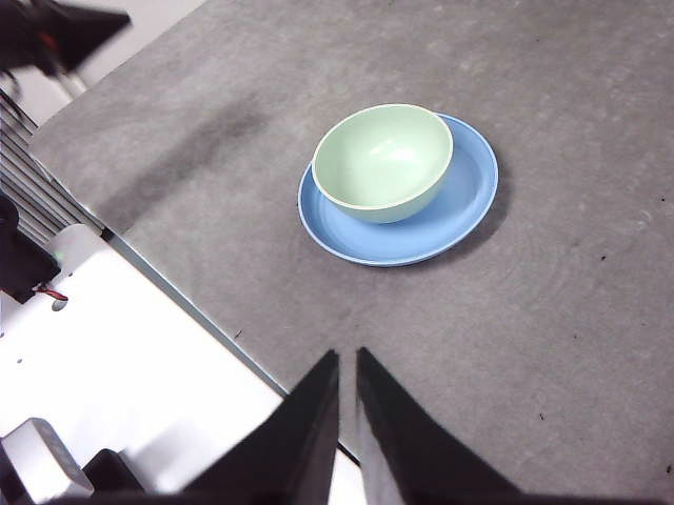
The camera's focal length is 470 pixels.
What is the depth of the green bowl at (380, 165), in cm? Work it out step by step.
Physical span ~ 13.2 cm
Edges: (338, 207), (432, 113)
Span in pixels = sqrt((432 - 338)**2 + (207 - 113)**2) = 133 px
Depth = focal length * physical span / span in pixels = 470 * 13.2 / 133 = 46.6 cm
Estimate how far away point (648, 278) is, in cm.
38.2
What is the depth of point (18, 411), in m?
0.453
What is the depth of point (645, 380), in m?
0.344
